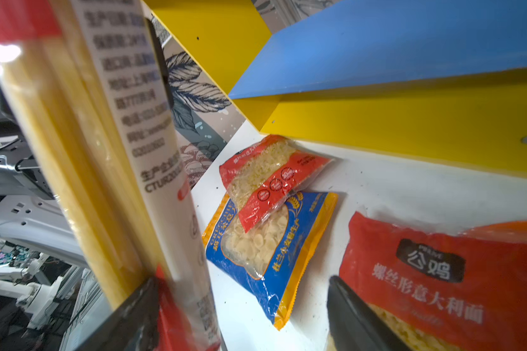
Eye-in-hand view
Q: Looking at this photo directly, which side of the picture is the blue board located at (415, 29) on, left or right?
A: right
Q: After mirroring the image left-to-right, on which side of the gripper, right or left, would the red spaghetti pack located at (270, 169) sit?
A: left
